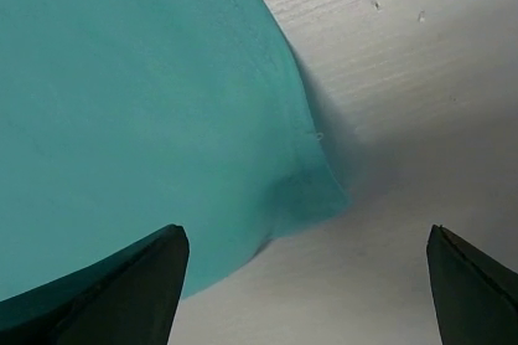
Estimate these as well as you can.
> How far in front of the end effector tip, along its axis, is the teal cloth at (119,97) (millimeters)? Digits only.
76
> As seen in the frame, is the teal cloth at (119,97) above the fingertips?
yes
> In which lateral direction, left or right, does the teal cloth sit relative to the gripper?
left
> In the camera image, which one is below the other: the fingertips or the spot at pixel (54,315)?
the spot at pixel (54,315)
